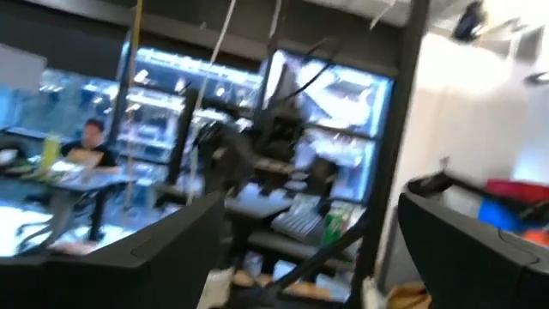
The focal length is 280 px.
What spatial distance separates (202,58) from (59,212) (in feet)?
6.697

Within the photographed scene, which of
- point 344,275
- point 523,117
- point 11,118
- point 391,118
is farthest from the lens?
point 523,117

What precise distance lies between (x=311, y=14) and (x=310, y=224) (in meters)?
2.824

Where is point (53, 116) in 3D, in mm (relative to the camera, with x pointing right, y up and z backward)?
(-2420, 443, -2972)

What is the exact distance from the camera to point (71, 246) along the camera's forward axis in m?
0.673

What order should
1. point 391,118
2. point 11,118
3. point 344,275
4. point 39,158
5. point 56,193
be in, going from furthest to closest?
point 11,118
point 56,193
point 39,158
point 344,275
point 391,118

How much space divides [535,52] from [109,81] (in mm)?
4904

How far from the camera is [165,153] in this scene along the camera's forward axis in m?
3.217

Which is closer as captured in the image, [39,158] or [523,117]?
[39,158]

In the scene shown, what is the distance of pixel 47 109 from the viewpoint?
2953 mm

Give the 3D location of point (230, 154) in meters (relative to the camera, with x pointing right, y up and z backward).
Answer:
(-0.060, 0.003, -0.359)

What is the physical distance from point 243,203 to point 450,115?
3.247 meters

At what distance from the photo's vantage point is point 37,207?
2.417 meters

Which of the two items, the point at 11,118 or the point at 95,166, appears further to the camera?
the point at 11,118

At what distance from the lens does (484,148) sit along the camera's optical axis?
3.309 meters

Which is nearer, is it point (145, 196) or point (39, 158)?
point (39, 158)

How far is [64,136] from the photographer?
3.004m

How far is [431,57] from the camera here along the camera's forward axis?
328.7cm

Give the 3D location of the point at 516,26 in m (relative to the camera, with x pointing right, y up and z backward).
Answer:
(2.764, 1.510, -3.168)

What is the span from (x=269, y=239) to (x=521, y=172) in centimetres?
377.3

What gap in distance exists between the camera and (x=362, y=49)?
326.2 cm

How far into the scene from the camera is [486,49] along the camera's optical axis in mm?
3258

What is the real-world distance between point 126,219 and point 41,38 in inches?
80.93
